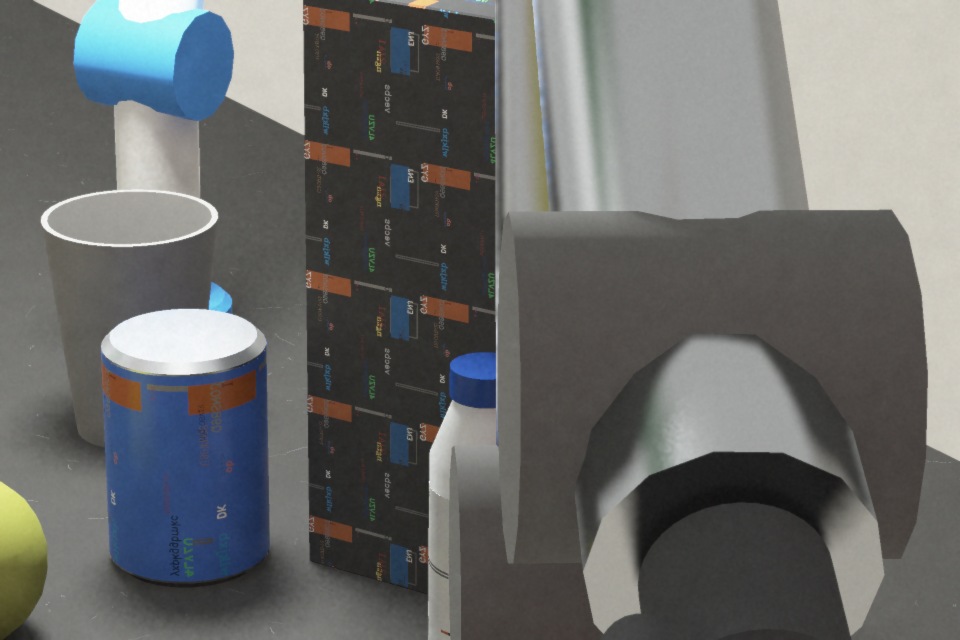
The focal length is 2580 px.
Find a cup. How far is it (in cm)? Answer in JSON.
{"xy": [122, 275], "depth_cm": 126.3}
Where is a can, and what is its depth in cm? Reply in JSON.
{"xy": [186, 446], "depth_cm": 113.9}
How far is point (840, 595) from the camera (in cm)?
51.8
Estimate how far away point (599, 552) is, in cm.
53.1
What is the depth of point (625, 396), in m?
0.549
